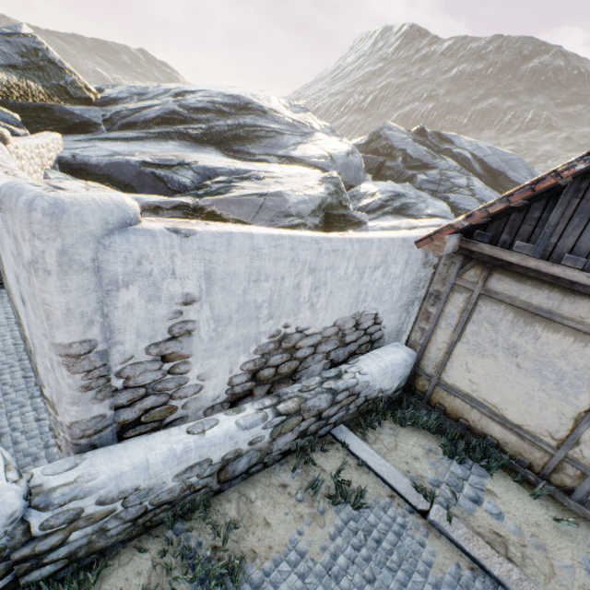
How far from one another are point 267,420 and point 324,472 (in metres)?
1.23

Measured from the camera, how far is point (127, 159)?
9367 mm

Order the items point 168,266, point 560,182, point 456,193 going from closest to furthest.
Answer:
point 168,266 < point 560,182 < point 456,193

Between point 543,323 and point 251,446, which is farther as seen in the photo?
point 543,323

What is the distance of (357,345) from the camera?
16.0 ft

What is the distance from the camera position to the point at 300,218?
275 inches

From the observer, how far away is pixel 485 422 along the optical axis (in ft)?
15.5

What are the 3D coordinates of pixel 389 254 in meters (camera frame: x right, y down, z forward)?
(1.38, -0.59, 4.30)

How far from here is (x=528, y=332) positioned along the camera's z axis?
13.5 ft

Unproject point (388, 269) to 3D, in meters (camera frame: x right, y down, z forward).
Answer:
(1.41, -0.38, 4.46)

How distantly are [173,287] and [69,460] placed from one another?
5.89ft

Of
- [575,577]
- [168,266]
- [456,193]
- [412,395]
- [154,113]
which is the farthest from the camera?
[456,193]

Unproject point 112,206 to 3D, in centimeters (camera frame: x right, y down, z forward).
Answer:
(-132, -64, 213)

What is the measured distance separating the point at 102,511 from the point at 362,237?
3938mm

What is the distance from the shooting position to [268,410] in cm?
361

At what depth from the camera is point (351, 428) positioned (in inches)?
187

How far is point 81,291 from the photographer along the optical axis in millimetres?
2150

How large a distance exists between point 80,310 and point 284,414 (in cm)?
249

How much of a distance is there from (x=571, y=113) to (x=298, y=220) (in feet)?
321

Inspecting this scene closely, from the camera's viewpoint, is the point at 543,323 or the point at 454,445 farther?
the point at 454,445

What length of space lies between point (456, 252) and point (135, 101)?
17.8 meters

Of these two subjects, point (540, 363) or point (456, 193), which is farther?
point (456, 193)

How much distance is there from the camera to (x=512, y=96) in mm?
73375
